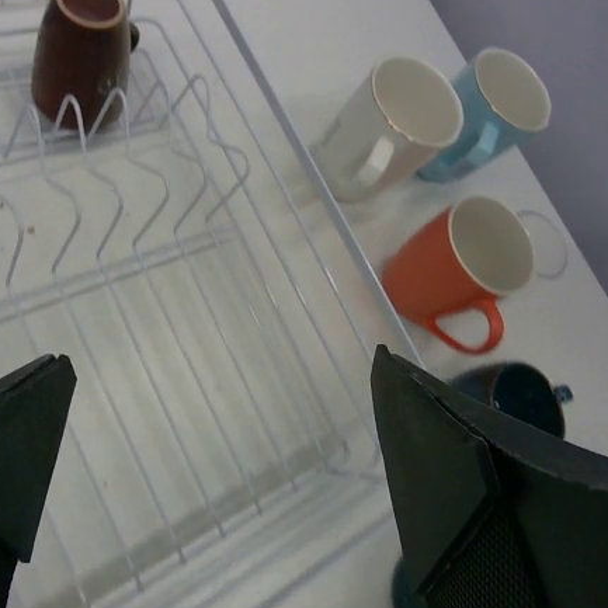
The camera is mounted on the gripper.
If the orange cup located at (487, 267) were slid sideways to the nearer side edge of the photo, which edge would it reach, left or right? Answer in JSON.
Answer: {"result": "right"}
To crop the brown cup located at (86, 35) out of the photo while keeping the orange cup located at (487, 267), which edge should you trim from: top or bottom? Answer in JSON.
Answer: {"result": "top"}
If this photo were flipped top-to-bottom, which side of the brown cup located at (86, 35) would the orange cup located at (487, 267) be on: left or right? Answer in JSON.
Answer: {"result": "right"}
